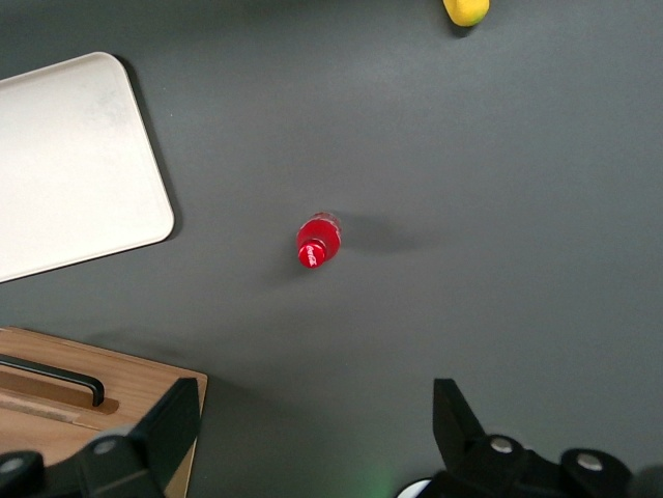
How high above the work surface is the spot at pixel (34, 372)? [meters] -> 0.107 m.
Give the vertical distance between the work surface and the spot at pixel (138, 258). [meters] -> 0.000 m.
